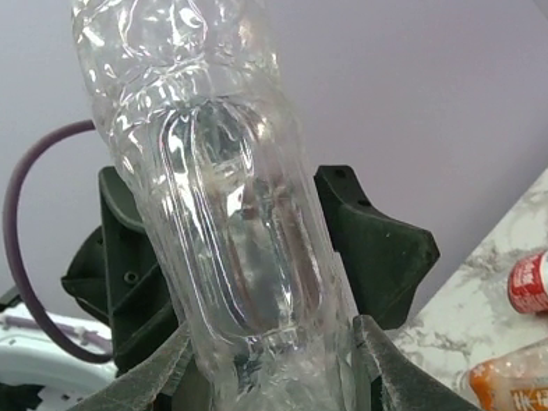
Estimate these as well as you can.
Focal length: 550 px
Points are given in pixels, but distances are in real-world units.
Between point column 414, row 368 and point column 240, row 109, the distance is 0.08 meters.
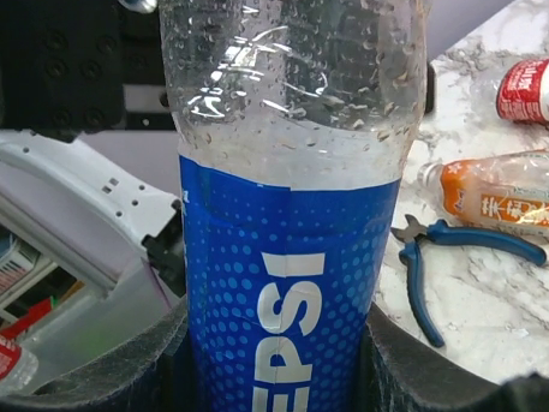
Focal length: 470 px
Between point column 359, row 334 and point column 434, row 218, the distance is 0.40 meters.
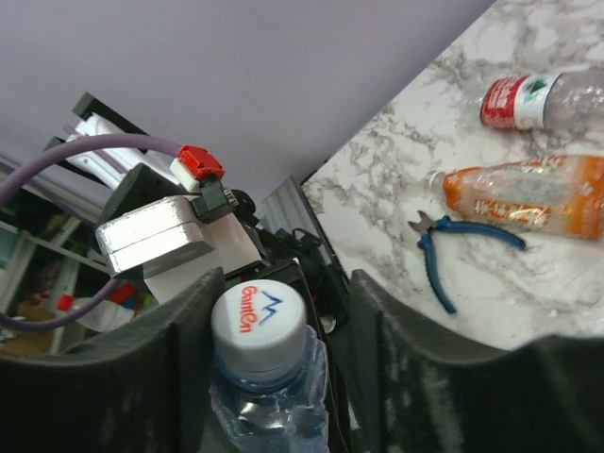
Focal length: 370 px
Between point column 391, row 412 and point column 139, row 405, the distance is 0.05 meters.
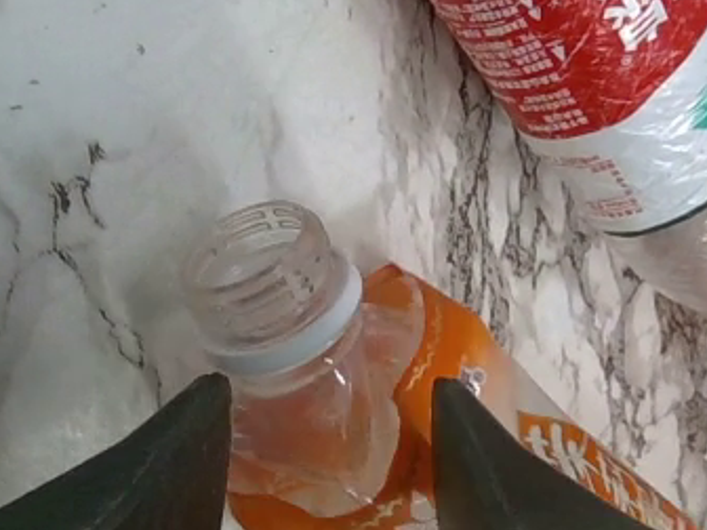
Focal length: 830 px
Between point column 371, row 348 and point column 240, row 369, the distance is 0.03 meters.
